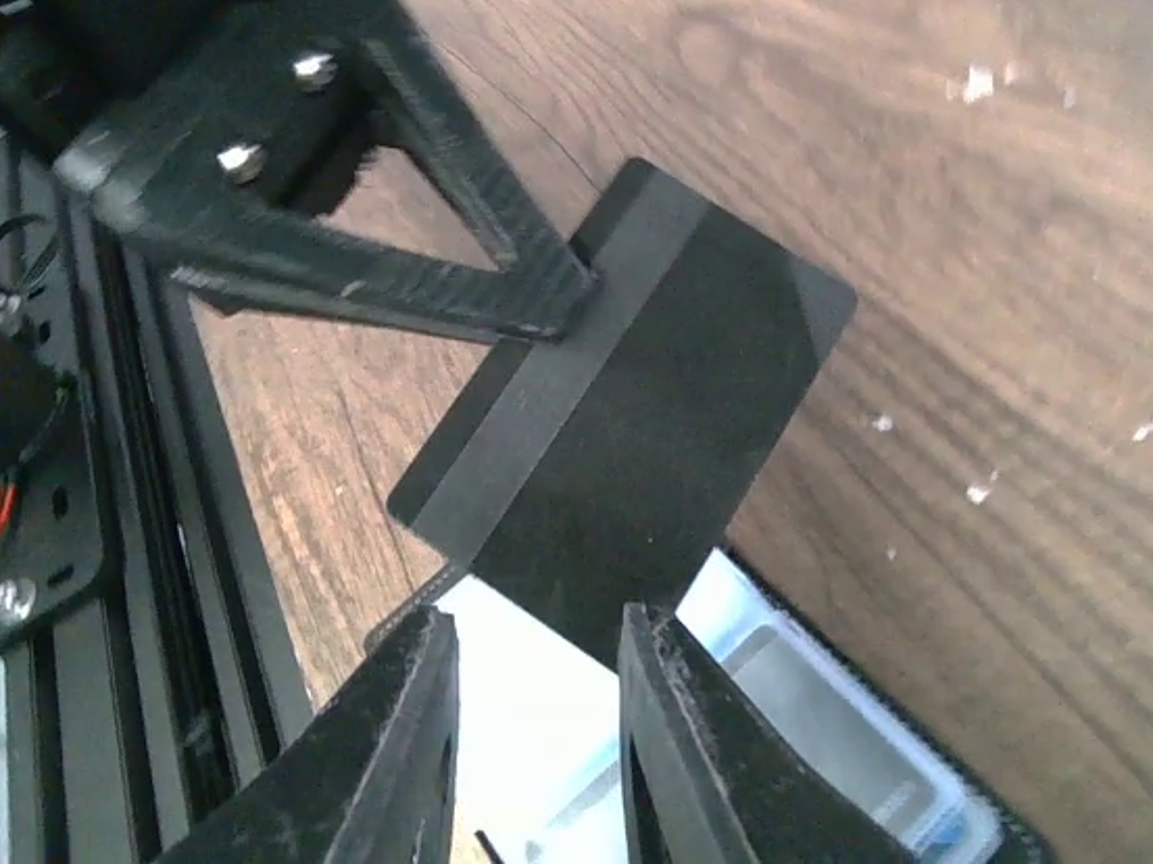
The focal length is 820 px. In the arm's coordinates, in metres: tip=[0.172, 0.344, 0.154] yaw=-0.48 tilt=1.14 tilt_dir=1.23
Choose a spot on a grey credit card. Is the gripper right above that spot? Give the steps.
Grey credit card: at (805, 708)
Going straight down, the gripper lands at: (694, 846)
Error right in the picture ≈ 0.032 m
Error up in the picture ≈ 0.027 m
Picture right, in the arm's axes = (cos(yaw), sin(yaw)) = (cos(-0.48), sin(-0.48)) = (0.887, -0.462)
Picture up, in the arm's axes = (-sin(yaw), cos(yaw)) = (0.462, 0.887)
Move = error right · picture right + error up · picture up = 0.032 · (0.887, -0.462) + 0.027 · (0.462, 0.887) = (0.041, 0.009) m
Goal = tip + move = (0.172, 0.344) + (0.041, 0.009) = (0.213, 0.353) m
Distance to move = √(0.041² + 0.009²) = 0.042 m
Lined up (within 0.02 m)? 0.042 ≥ 0.02, so no
